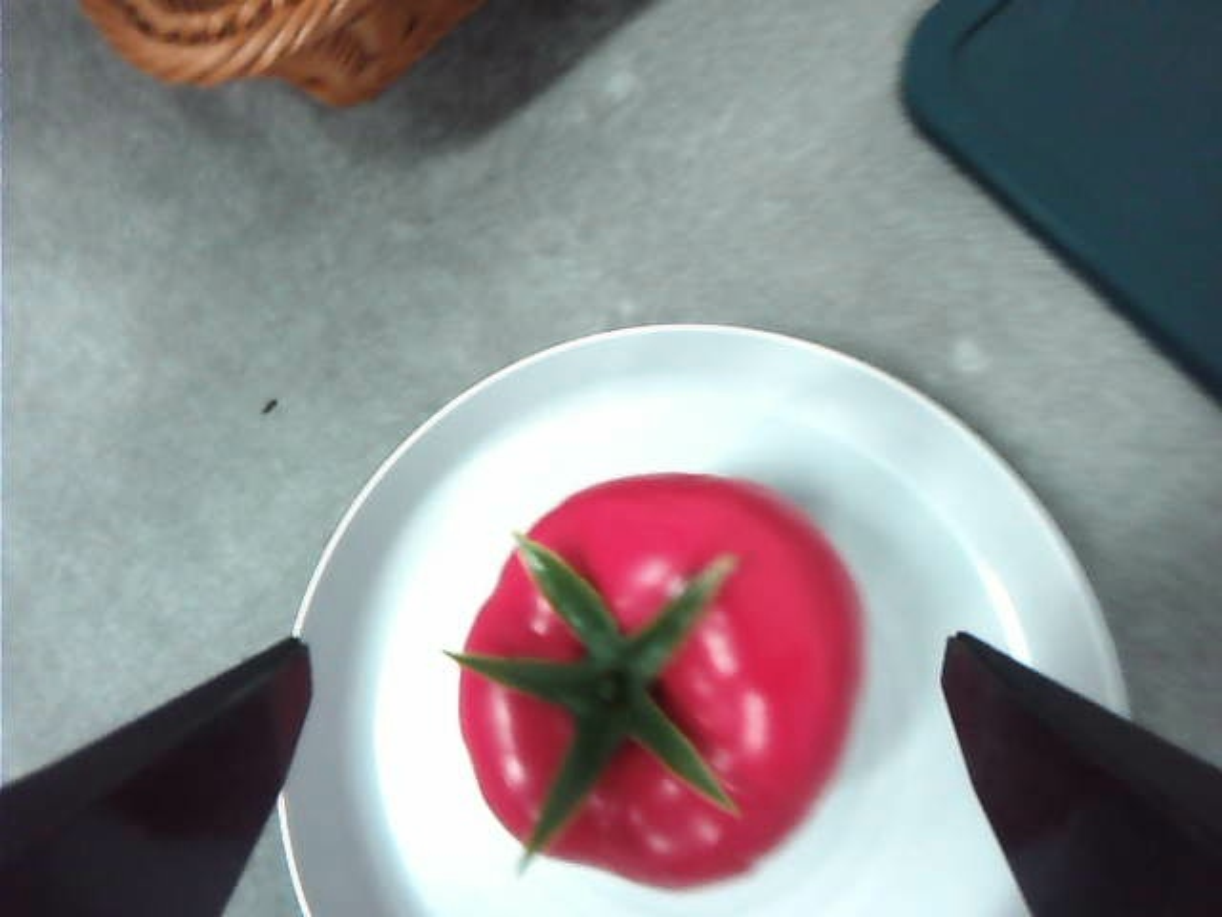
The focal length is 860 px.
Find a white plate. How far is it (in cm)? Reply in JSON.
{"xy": [951, 549], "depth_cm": 20.4}
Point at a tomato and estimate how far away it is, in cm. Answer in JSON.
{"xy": [749, 692], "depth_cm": 14.3}
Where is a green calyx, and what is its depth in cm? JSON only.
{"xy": [604, 686], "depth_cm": 14.6}
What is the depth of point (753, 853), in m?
0.149
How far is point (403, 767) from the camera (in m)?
0.211
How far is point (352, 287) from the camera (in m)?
0.249
